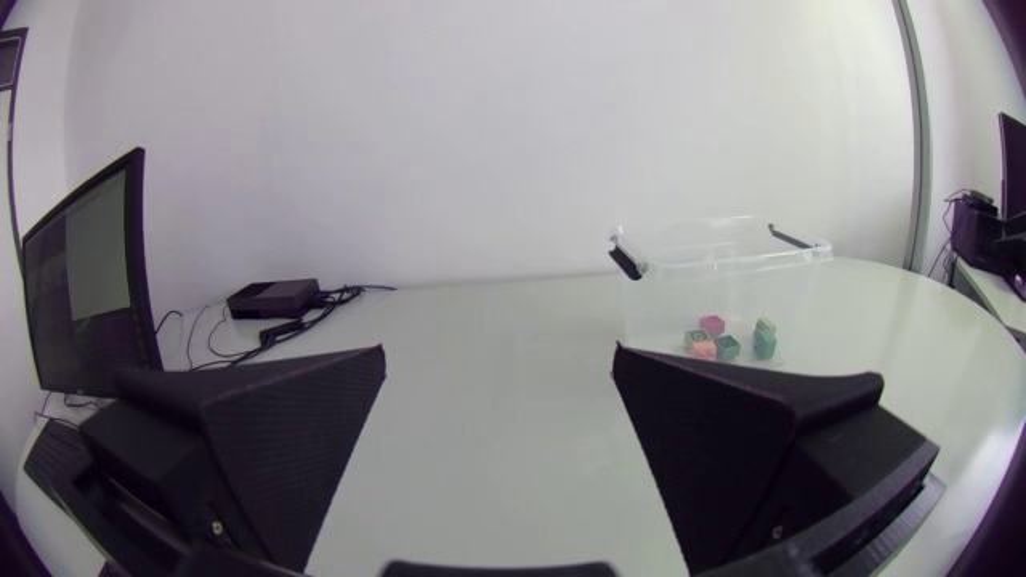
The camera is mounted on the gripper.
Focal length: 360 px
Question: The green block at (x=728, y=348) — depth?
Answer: 384 millimeters

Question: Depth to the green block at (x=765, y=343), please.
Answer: 382 millimeters

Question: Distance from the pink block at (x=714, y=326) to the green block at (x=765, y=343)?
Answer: 114 millimeters

